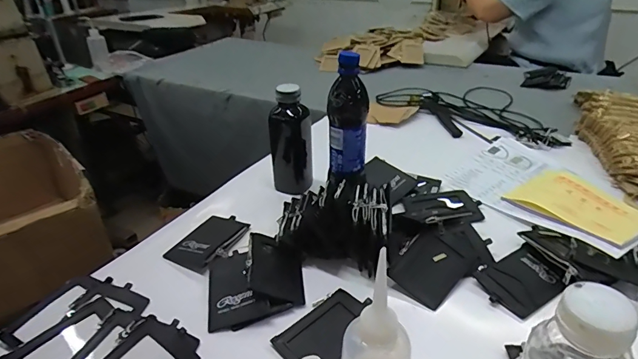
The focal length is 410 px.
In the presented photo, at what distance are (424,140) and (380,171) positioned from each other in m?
0.208

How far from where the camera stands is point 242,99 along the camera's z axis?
50.54 inches

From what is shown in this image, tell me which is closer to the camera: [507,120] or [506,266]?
[506,266]

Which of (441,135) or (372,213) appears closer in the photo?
(372,213)

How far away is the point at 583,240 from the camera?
55.9 cm

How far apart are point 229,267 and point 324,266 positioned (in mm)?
125

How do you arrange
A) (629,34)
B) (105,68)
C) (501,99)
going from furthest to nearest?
1. (629,34)
2. (105,68)
3. (501,99)

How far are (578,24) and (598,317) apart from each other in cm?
164.9

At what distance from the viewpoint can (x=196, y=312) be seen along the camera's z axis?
1.556 ft

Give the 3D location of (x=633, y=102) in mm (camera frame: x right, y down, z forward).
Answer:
(683, -168, 890)

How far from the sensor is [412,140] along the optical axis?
0.880m

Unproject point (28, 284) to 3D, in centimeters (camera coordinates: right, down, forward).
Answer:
(-77.0, 27.7, 108.4)

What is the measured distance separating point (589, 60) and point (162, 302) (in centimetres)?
170.3

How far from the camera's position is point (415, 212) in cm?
63.3

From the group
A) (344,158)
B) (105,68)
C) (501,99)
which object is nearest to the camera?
(344,158)

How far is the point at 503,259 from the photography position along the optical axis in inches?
21.02

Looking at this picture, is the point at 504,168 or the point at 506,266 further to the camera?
the point at 504,168

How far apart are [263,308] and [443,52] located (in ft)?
4.114

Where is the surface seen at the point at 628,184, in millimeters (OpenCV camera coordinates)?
(512, 9, 677)

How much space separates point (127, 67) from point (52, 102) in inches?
14.79

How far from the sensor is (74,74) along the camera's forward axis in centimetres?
151.4

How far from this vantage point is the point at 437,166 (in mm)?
770

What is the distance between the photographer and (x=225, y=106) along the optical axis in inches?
50.43
